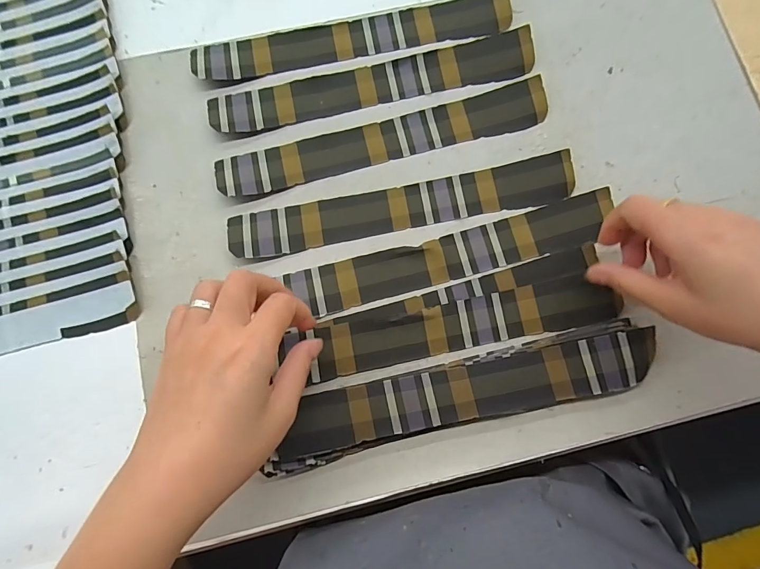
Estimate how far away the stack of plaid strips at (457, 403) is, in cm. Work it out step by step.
Edge pixels: (284, 440), (655, 346)
Physical size ≈ 25.9 cm
Size in the image = √((655 - 284)² + (440 - 346)²) = 383 px
Focal length ≈ 400 px
Distance from the camera = focal length · physical size / size in the image = 400 · 25.9 / 383 = 27.0 cm
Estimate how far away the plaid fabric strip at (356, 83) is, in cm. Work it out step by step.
Edge pixels: (209, 124), (534, 47)
Physical size ≈ 26.4 cm
Size in the image = √((534 - 209)² + (124 - 47)²) = 334 px
Distance from the camera = focal length · physical size / size in the image = 400 · 26.4 / 334 = 31.6 cm
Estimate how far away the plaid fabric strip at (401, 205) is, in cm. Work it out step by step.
Edge pixels: (227, 242), (574, 174)
Physical size ≈ 26.7 cm
Size in the image = √((574 - 227)² + (242 - 174)²) = 354 px
Distance from the camera = focal length · physical size / size in the image = 400 · 26.7 / 354 = 30.2 cm
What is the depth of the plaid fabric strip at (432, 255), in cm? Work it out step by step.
Edge pixels: (295, 293), (613, 206)
Physical size ≈ 24.2 cm
Size in the image = √((613 - 295)² + (293 - 206)²) = 330 px
Distance from the camera = focal length · physical size / size in the image = 400 · 24.2 / 330 = 29.3 cm
